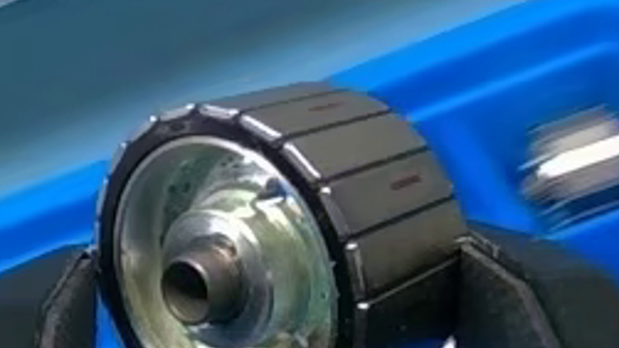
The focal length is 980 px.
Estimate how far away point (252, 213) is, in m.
0.10
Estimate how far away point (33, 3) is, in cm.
53.0
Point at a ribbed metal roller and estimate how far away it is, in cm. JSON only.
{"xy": [282, 225], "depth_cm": 9.4}
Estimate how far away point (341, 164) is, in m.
0.10
